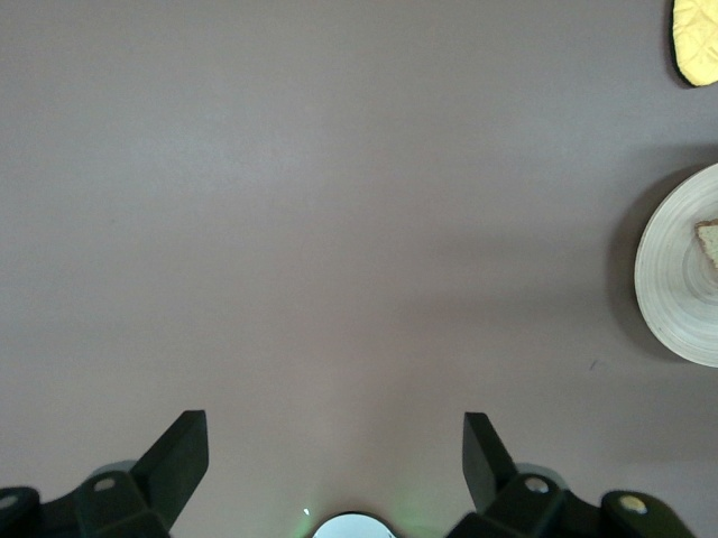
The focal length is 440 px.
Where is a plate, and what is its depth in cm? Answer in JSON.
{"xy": [673, 276], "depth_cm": 61.9}
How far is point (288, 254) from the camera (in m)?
0.635
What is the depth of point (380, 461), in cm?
69.8
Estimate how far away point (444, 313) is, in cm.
65.1
